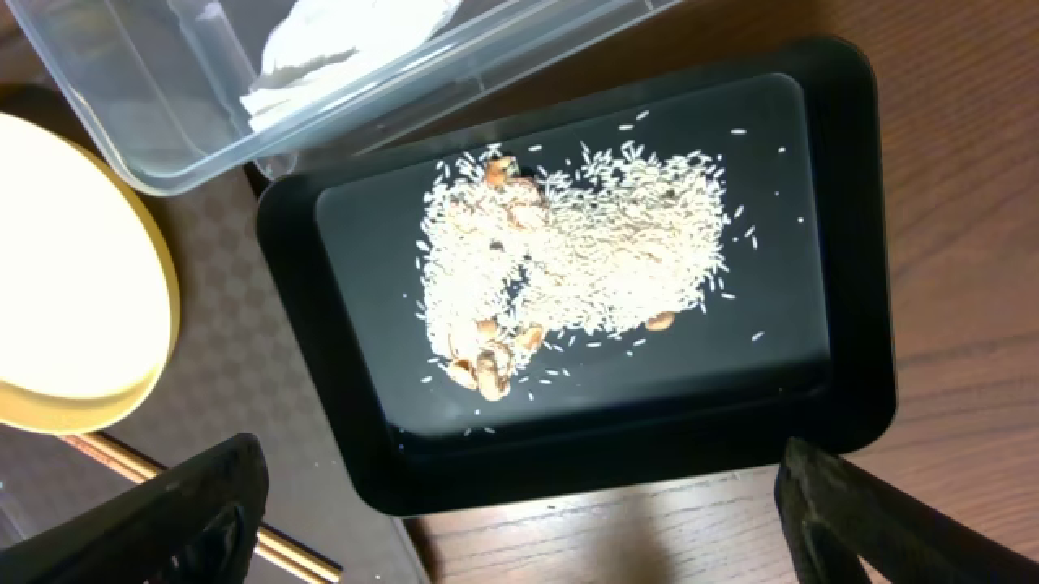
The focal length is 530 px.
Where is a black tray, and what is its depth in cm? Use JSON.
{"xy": [690, 407], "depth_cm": 29.1}
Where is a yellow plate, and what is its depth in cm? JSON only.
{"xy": [88, 276], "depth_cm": 30.5}
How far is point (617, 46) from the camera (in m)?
0.244
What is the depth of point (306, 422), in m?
0.319
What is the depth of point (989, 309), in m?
0.261
